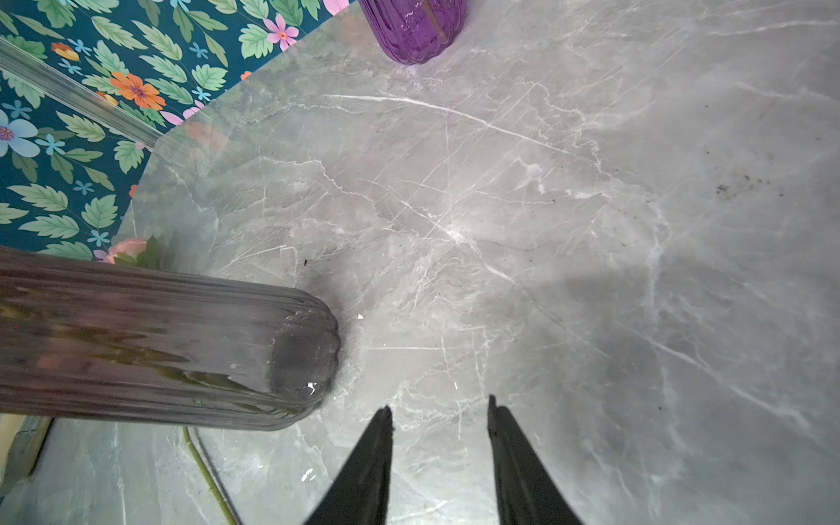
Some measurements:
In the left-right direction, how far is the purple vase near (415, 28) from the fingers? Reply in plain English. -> About 0.8 inches left, I think.
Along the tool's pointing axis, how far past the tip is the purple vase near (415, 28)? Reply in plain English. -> Looks like 12.2 inches.
